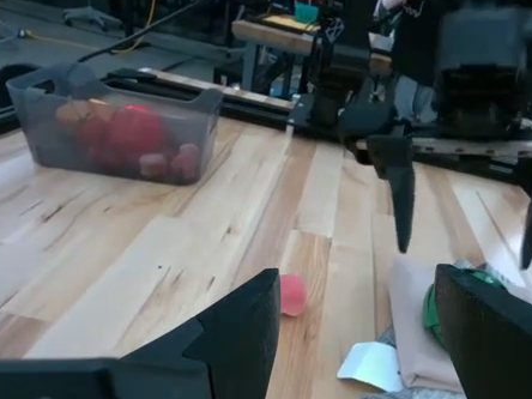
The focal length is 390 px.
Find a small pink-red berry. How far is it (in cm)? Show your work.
Location: (290, 295)
Edge pixels: (293, 274), (294, 316)
Apparent span = √((294 - 293)² + (316 - 274)²) = 42 px
True span ≈ 3.2 cm
Depth = focal length · true span / apparent span = 390 · 3.2 / 42 = 29.7 cm
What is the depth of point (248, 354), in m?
0.076
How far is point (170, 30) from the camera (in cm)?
408.4
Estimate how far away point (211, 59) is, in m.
3.726
